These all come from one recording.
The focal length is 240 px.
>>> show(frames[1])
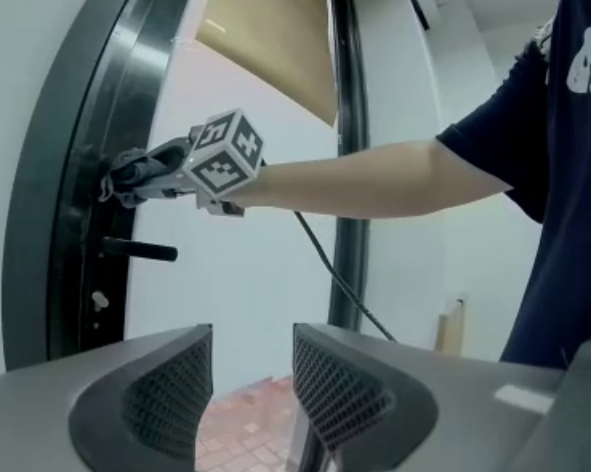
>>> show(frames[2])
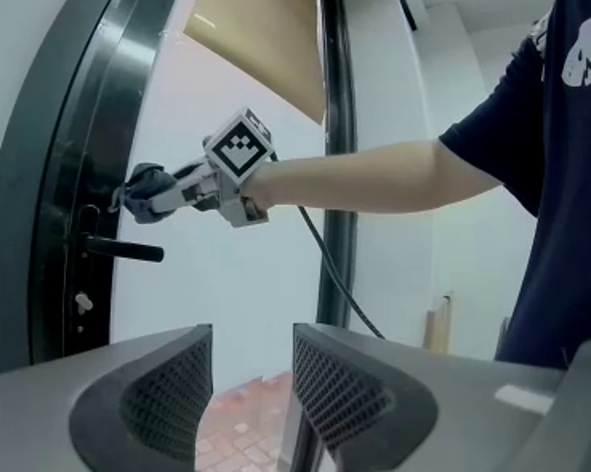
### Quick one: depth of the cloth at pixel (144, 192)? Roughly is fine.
~29 cm

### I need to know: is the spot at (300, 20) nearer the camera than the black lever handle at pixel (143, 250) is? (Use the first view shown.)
nope

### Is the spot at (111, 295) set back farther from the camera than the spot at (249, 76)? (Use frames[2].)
nope

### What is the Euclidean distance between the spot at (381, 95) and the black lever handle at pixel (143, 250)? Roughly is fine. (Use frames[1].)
~112 cm

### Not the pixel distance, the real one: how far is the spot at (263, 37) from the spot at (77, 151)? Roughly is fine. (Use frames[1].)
~61 cm

